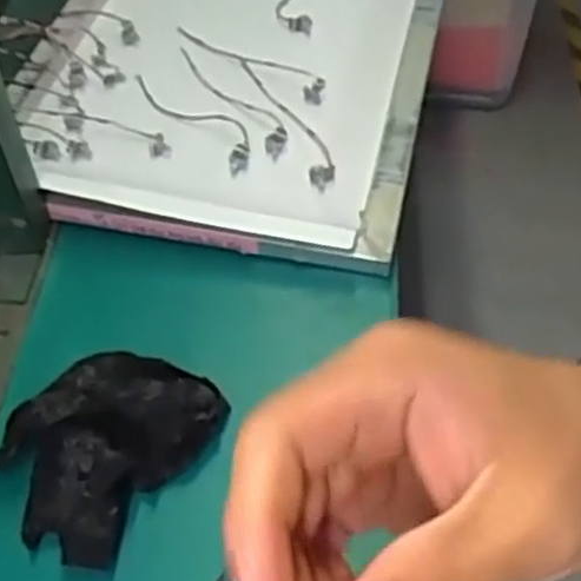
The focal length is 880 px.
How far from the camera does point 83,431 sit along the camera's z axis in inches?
23.99

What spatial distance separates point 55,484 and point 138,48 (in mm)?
515

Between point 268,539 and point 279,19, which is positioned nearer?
point 268,539

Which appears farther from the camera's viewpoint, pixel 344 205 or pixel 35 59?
pixel 35 59

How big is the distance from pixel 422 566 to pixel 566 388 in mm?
66

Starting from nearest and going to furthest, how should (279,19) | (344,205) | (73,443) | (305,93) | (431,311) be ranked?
(73,443)
(344,205)
(305,93)
(279,19)
(431,311)

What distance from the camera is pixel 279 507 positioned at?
0.191 metres

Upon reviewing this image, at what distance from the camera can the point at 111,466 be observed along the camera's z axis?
588 mm

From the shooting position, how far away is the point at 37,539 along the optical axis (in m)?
0.610

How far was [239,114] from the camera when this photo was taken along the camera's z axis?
2.825 ft

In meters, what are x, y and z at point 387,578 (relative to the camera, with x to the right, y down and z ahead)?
(0.020, 0.059, 0.186)

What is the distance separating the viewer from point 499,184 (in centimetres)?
193.4

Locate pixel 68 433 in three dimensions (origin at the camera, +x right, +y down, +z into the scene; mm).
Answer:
(-152, 98, 608)

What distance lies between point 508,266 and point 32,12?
1075 mm

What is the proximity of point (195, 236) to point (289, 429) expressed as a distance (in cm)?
57.6

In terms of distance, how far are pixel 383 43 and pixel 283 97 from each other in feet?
0.488

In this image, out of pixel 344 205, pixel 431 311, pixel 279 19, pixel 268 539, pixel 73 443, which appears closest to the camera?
pixel 268 539

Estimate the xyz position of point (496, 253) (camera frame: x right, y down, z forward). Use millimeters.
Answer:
(433, -78, 1876)

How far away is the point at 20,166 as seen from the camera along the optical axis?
71.3 cm

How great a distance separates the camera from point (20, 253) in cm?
75.9

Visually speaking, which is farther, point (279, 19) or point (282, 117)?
point (279, 19)

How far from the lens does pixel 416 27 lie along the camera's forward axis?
92.5cm

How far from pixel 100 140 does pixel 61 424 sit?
0.334 meters
